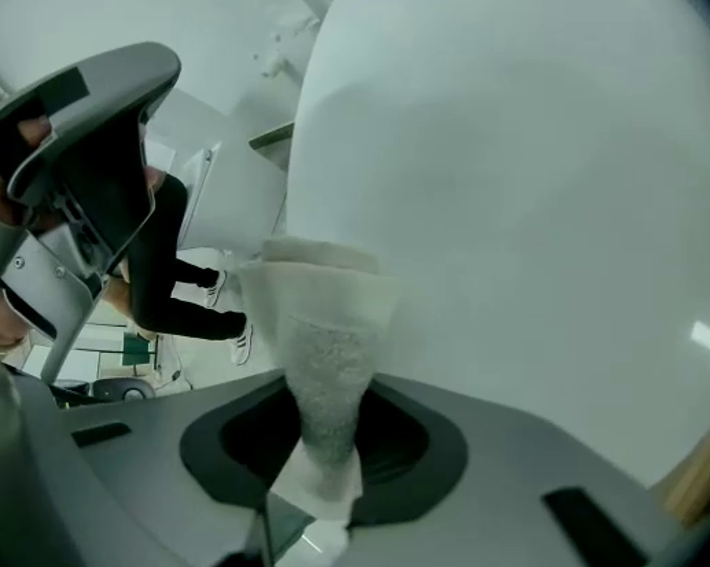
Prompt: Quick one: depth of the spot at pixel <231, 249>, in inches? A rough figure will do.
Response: About 32 in

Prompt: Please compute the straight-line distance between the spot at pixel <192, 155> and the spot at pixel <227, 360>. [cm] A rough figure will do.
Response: About 107 cm

